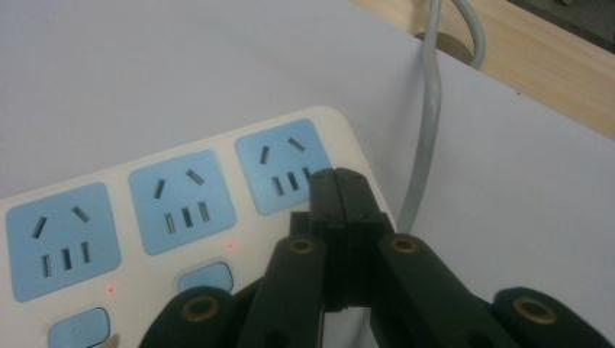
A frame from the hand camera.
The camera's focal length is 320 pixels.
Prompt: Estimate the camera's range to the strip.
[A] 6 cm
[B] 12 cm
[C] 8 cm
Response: [B] 12 cm

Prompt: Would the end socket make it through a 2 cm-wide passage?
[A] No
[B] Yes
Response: [A] No

